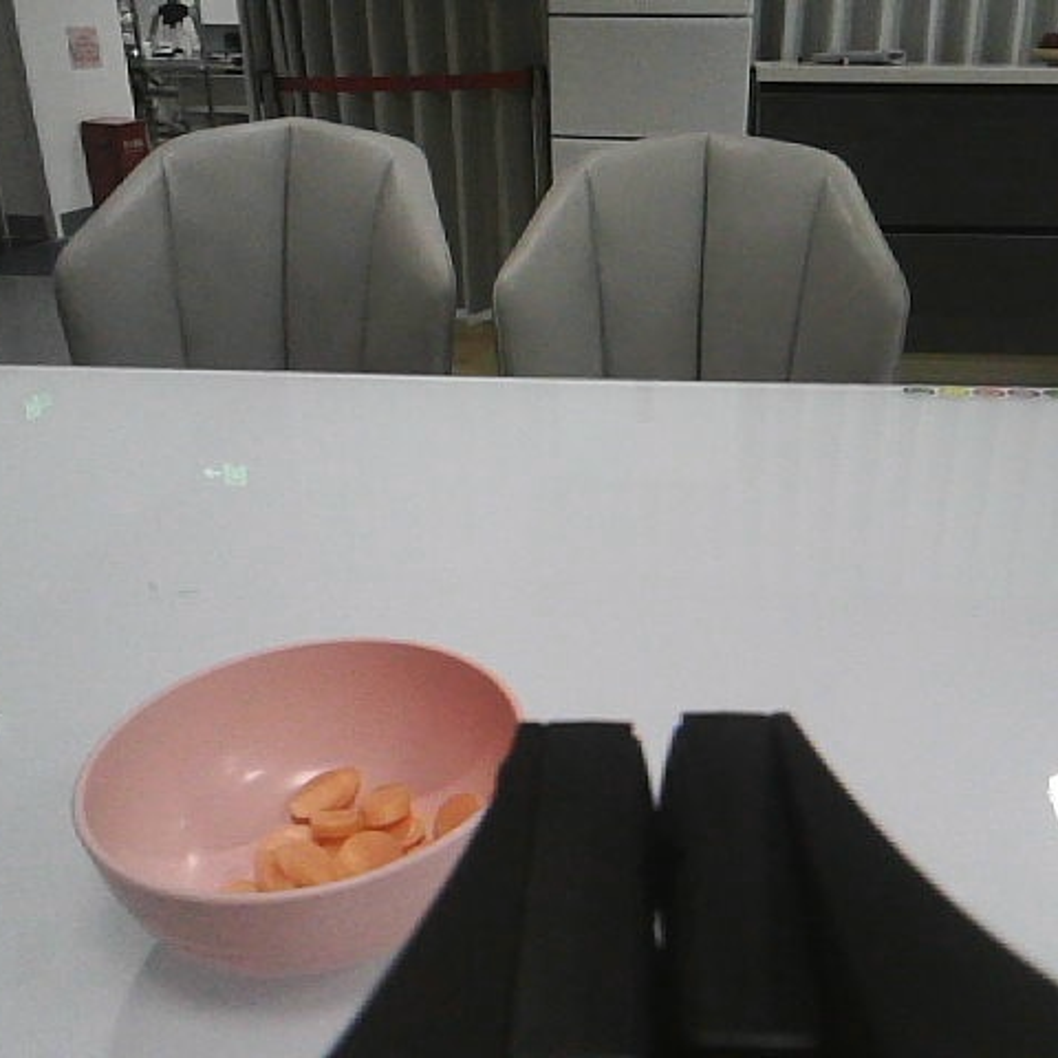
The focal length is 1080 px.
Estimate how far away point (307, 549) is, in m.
0.613
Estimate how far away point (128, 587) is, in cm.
57.4
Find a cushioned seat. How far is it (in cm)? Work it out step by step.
Pixel: (267, 243)
Endpoints: (72, 240), (446, 247)
Size in pixels = √((446 - 72)² + (247 - 240)²) = 374 px
Actual size ≈ 41.4 cm
Distance from the camera = focal length × actual size / size in pixels = 1080 × 41.4 / 374 = 119.6 cm
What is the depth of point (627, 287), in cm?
125.2
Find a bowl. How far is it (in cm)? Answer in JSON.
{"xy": [184, 787], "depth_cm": 37.3}
